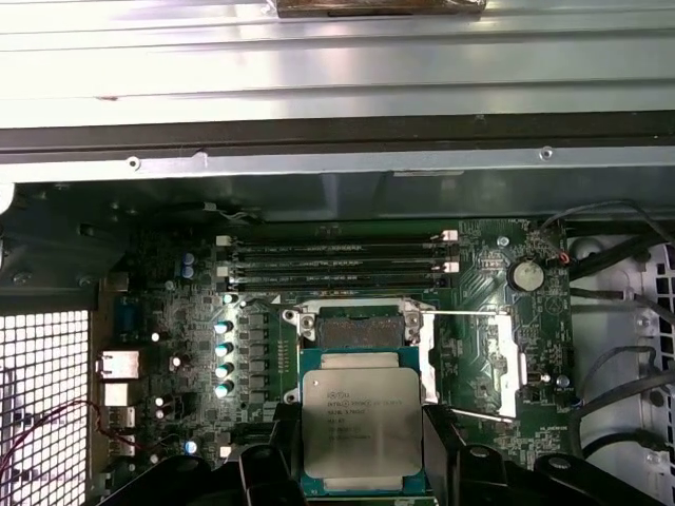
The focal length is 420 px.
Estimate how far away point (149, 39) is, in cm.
32.3
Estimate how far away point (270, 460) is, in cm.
10.2
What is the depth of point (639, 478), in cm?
28.5
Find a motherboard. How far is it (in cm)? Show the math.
Location: (339, 318)
Opposite edges: (100, 371), (573, 357)
Apparent span = √((573 − 100)² + (371 − 357)²) = 473 px
Actual span ≈ 30.2 cm
Distance from the camera = focal length × actual span / apparent span = 420 × 30.2 / 473 = 26.8 cm
